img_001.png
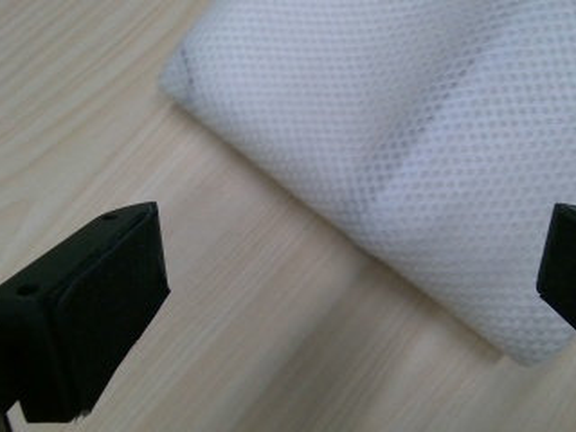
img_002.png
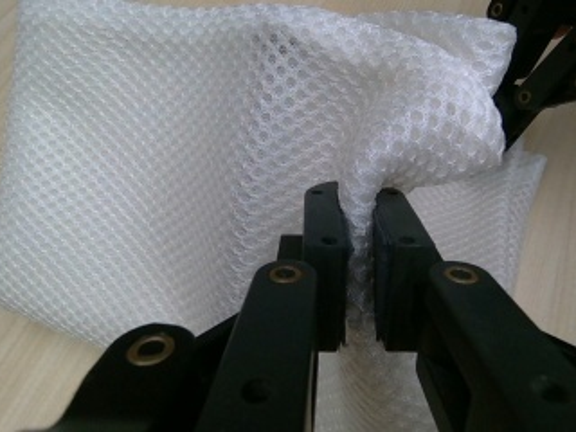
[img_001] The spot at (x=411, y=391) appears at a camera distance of 15 cm.
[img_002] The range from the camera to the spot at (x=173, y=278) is 15 cm.
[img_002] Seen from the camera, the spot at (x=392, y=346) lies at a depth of 8 cm.
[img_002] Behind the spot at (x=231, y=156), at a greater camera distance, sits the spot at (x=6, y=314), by 6 cm.
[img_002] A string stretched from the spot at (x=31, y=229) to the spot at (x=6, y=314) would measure 6 cm.
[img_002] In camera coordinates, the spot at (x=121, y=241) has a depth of 15 cm.
